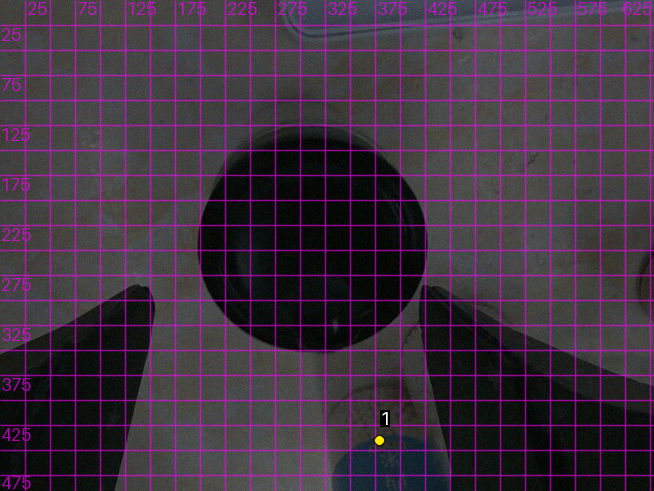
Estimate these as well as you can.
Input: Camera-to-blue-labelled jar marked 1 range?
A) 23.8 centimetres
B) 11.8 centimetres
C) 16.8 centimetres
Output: A) 23.8 centimetres
